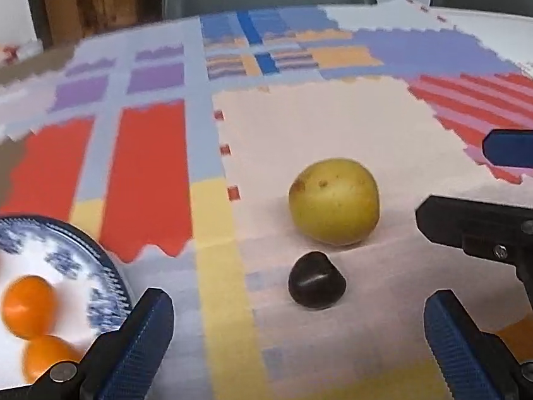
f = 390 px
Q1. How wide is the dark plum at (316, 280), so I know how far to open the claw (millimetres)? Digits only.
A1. 26

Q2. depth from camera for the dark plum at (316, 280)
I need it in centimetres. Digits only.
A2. 17.8

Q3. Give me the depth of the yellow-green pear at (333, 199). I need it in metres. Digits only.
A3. 0.191

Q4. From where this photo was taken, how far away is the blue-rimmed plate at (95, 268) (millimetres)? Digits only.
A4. 186

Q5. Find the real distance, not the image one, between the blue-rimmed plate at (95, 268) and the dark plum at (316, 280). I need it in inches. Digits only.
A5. 4.6

